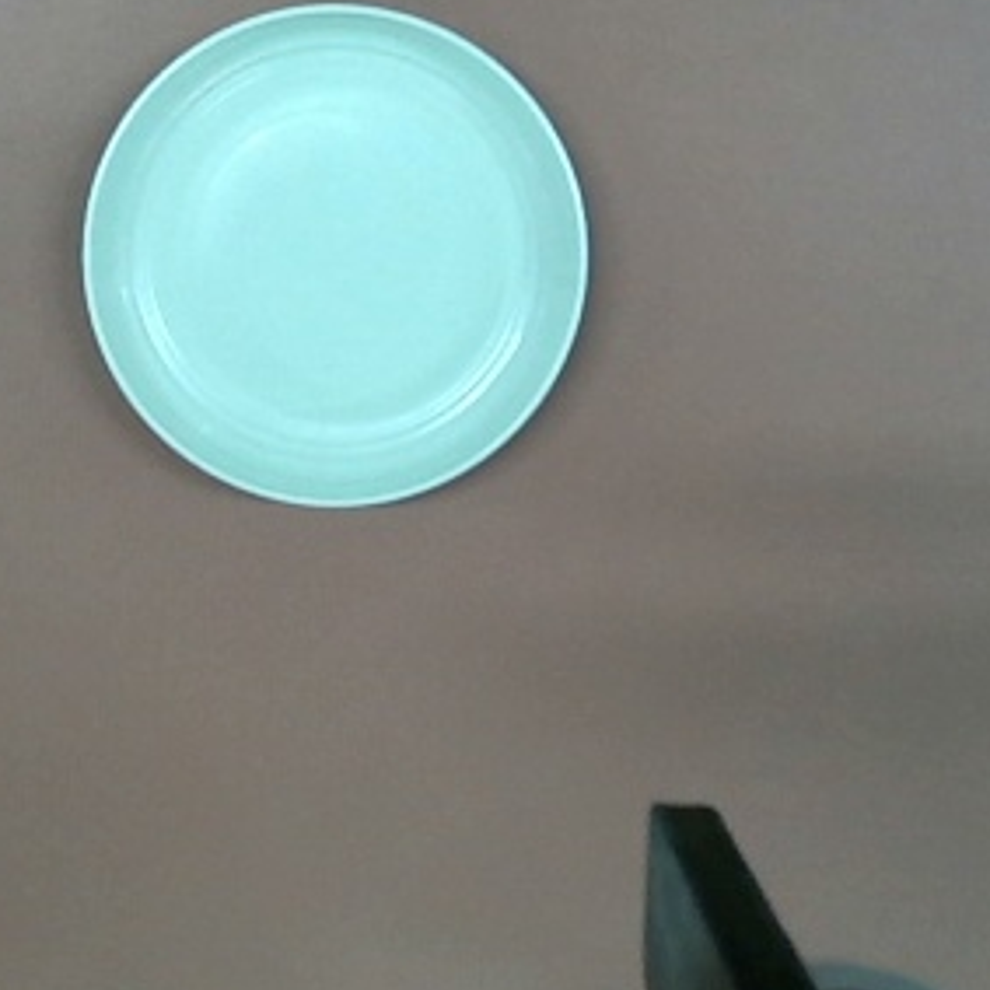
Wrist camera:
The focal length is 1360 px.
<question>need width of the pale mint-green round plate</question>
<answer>19.9 cm.</answer>
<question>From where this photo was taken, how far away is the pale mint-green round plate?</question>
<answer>55.5 cm.</answer>
